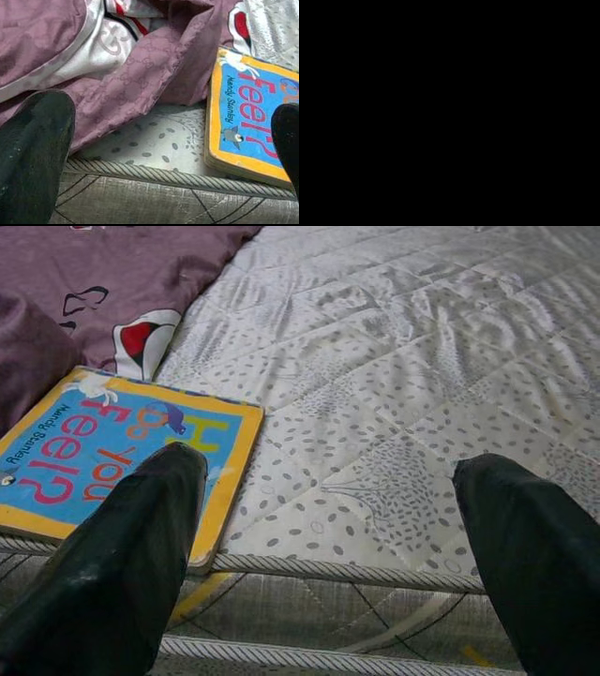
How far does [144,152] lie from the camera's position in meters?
0.278

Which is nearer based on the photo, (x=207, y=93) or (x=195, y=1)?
(x=195, y=1)

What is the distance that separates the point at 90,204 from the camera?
0.268 m

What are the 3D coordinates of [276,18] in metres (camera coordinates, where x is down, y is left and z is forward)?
(-0.145, -0.196, 0.479)

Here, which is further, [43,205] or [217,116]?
[217,116]

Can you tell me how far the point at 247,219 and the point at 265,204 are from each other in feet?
0.068

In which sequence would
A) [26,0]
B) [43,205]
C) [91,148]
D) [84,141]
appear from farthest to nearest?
[26,0]
[91,148]
[84,141]
[43,205]

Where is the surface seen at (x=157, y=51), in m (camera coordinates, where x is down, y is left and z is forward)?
(-0.051, -0.006, 0.263)

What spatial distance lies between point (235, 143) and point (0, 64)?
7.93 inches

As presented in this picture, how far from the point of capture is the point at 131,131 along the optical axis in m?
0.294

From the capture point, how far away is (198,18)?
24.5 cm

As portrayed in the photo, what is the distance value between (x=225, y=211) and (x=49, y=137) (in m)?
0.223

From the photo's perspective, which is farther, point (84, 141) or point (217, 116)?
point (217, 116)

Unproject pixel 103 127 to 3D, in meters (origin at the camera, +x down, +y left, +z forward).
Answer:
(0.012, 0.034, 0.239)

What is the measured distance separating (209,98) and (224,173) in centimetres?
7.5

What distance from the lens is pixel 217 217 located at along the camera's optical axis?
27.2 centimetres

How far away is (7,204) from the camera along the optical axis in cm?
5.9

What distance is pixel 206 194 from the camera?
0.871 feet

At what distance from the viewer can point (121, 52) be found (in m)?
0.294

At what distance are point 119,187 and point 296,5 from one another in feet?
1.469

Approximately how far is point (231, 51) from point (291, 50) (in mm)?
119

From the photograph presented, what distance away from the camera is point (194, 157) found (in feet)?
0.923

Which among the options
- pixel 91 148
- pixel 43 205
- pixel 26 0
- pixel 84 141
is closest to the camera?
pixel 43 205
